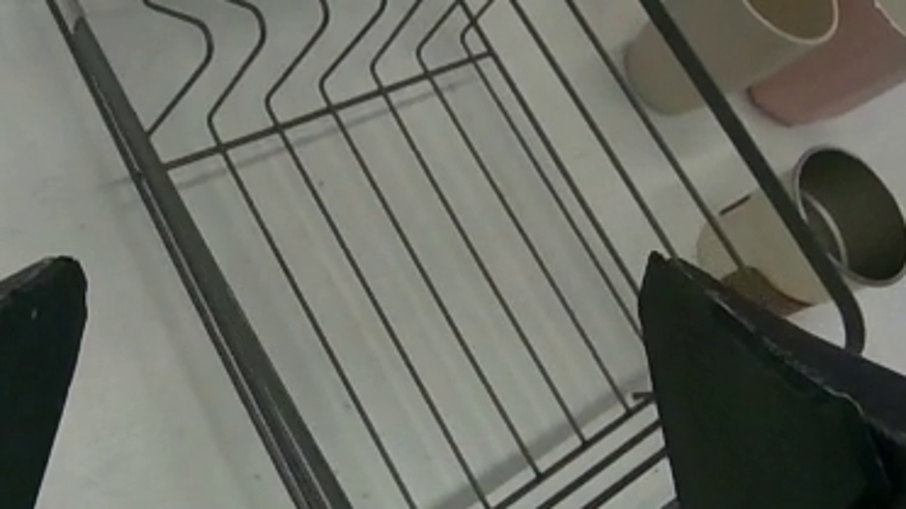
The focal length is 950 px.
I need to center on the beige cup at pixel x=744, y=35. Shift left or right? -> right
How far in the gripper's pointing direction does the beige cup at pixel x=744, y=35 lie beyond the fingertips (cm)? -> 30 centimetres
